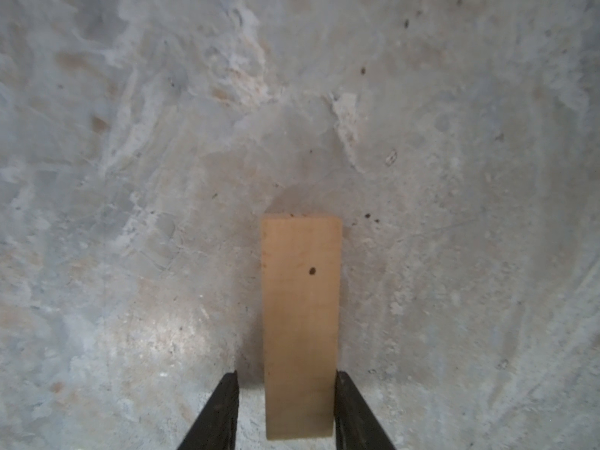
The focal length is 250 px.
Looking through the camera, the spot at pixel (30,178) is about 7.9 centimetres away.
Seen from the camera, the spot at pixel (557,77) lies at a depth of 9.4 centimetres.
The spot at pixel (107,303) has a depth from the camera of 8.7 centimetres.
